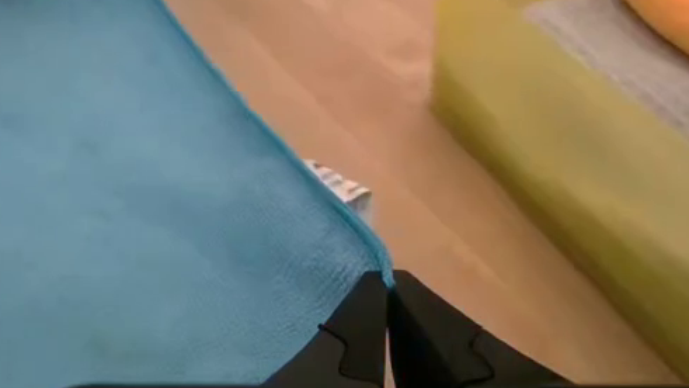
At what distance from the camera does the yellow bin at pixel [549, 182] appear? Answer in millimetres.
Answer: 169 millimetres
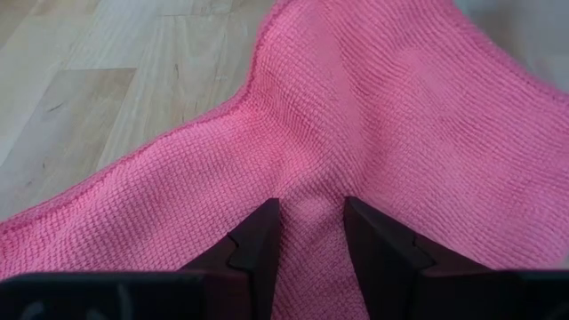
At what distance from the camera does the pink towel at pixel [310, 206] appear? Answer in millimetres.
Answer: 105 millimetres
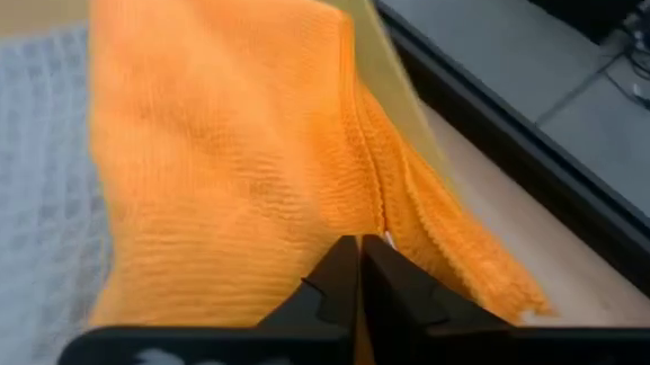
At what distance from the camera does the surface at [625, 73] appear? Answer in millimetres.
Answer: 1737 millimetres
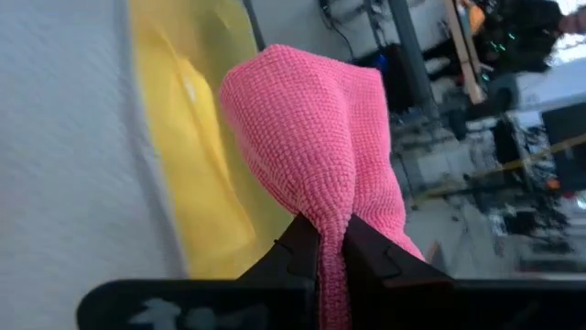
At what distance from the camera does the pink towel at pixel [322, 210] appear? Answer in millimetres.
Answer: 87 millimetres
